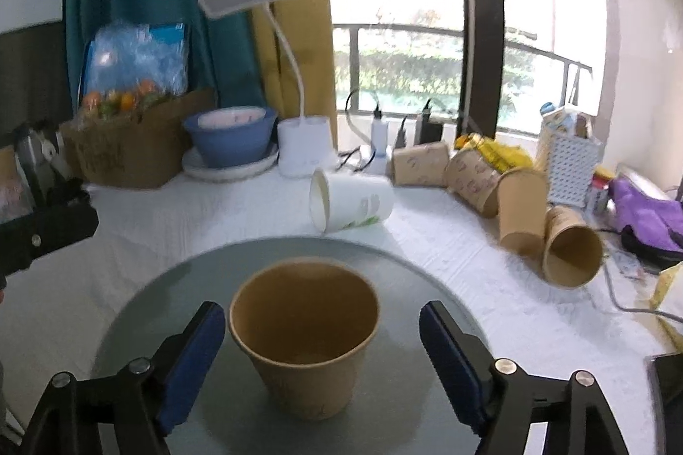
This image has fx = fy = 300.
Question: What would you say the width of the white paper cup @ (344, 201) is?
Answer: 5.9 centimeters

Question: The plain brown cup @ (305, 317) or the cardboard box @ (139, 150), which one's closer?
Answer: the plain brown cup

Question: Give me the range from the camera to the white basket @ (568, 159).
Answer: 35.0 centimeters

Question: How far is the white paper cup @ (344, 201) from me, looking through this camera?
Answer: 31.6 centimeters

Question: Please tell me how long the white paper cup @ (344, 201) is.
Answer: 10.2 centimeters

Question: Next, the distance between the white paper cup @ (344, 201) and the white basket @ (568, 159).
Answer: 37.0 centimeters

